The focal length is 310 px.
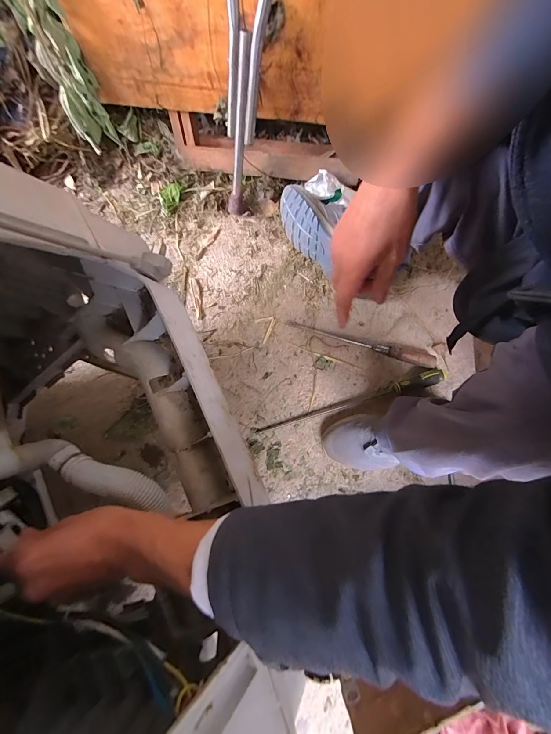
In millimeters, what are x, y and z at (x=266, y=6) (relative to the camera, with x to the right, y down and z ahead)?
(-13, -495, 428)

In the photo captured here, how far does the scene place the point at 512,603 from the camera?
12.6cm

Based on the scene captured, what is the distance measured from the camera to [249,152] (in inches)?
25.62

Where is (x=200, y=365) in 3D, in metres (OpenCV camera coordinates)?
(-0.087, -0.002, 0.360)

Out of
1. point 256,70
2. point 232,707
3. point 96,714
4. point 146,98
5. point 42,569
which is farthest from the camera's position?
point 146,98

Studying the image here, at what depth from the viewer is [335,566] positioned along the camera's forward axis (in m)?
0.187

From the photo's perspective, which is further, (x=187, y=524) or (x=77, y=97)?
(x=77, y=97)

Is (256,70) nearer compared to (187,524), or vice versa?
(187,524)

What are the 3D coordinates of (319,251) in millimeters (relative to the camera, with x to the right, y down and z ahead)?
(91, -240, 648)

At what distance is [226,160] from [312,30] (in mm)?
267

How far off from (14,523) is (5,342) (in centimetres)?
31.0

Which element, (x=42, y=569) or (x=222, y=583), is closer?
(x=222, y=583)

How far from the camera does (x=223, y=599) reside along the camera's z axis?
0.218m

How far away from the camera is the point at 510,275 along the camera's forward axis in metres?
0.415

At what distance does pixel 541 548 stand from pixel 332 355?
0.535m

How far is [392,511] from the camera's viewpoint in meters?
0.193

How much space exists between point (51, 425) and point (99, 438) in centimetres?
10.3

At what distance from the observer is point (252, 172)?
27.16 inches

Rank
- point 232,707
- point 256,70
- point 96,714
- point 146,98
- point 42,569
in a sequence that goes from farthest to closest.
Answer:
1. point 146,98
2. point 256,70
3. point 96,714
4. point 42,569
5. point 232,707

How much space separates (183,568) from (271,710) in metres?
0.121

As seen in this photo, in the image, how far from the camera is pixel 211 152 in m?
0.665

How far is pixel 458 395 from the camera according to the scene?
341 mm

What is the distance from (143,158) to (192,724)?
35.51 inches
